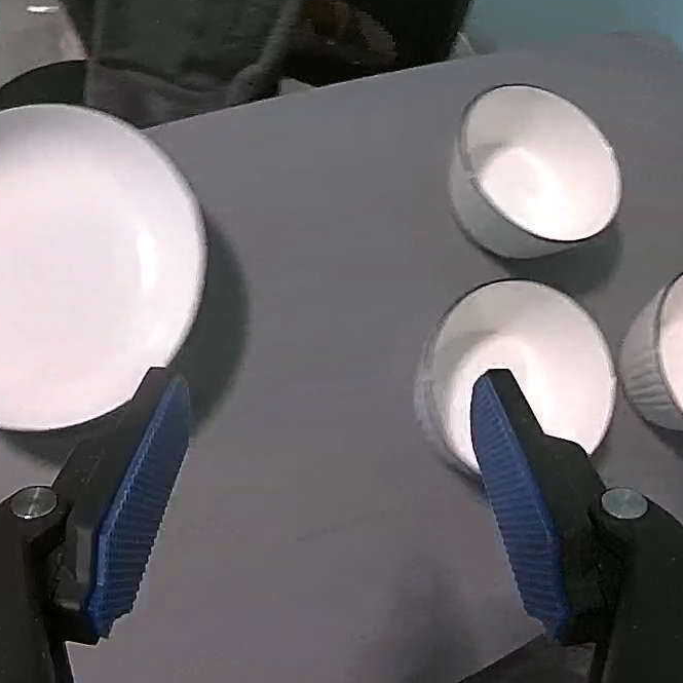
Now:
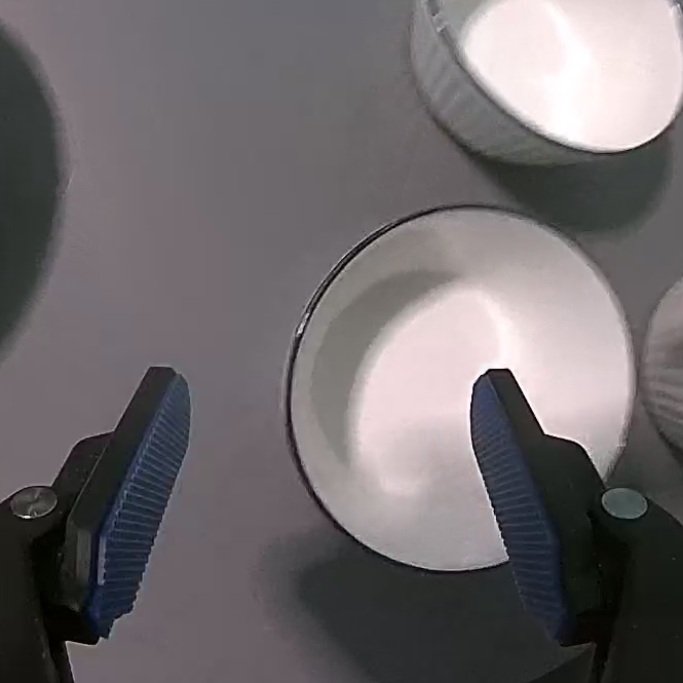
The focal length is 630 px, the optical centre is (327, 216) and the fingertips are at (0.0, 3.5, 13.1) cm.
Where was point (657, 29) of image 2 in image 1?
[598, 160]
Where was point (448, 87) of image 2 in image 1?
[479, 215]
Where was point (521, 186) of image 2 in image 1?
[528, 271]
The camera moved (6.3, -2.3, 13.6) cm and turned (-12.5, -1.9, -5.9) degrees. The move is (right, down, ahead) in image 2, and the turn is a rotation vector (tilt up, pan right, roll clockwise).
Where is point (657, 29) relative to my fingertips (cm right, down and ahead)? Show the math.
Same point in image 1: (598, 160)
Lens distortion: too large to triangulate
Depth by eye ~ 20.9 cm
Right of the camera ~ 12.6 cm
Down from the camera ~ -7.1 cm
Offset = (right, down, depth) - fingertips = (12.6, -7.1, 20.9) - (0.0, 3.5, 13.1) = (12.6, -10.6, 7.8) cm
If I closed now, would that point be between the fingertips? no
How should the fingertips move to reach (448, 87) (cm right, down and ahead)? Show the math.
Same point in image 1: (479, 215)
Lens distortion: small
Corrected for the turn = (479, 215) rotated by (12.5, 1.9, 5.9) degrees = (511, 92)
Parallax in x = 511 - 448 = 63 px
Pixels from centre = 511 - 327 = 184 px
Depth = (focal length * move right - pixels from centre * move ahead) / parallax = (630 * 6.3 - 184 * 13.6) / 63 = (3969 - 2502.4) / 63 = 1466.6 / 63 = 23.3 cm
Right of the camera ~ 4.6 cm
Down from the camera ~ -4.9 cm
Offset = (right, down, depth) - fingertips = (4.6, -4.9, 23.3) - (0.0, 3.5, 13.1) = (4.6, -8.4, 10.2) cm
If I closed now, would that point be between the fingertips? no
